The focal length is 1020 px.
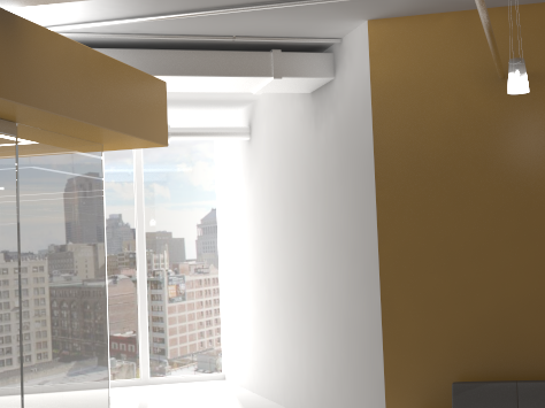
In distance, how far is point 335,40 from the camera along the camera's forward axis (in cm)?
1150

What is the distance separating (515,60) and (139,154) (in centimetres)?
1080

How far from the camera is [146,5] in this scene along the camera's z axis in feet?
32.0

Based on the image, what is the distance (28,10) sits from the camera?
982 cm

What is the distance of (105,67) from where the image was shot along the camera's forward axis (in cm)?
946

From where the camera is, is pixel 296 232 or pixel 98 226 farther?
pixel 296 232

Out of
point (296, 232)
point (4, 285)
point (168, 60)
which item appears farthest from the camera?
point (296, 232)

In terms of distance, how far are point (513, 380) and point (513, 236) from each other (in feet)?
4.70

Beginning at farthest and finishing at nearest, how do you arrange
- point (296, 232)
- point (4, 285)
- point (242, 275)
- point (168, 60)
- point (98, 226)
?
point (242, 275), point (296, 232), point (168, 60), point (98, 226), point (4, 285)

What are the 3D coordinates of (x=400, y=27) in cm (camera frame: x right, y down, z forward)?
(134, -184, 1058)

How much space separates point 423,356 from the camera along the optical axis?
10349mm

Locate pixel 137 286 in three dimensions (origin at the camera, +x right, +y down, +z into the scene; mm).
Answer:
(-2364, 1449, 17928)

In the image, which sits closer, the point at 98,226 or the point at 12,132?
the point at 12,132

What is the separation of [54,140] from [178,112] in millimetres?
6960

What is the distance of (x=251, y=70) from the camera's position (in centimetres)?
1152

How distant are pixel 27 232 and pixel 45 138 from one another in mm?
945

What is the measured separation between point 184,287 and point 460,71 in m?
8.94

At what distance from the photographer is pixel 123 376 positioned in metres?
17.8

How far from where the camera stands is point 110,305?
1779 cm

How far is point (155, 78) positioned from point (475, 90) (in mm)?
3306

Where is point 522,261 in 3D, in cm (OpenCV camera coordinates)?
(250, 57, 1013)

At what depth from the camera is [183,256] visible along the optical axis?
18.2 meters

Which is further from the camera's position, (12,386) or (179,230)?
(179,230)
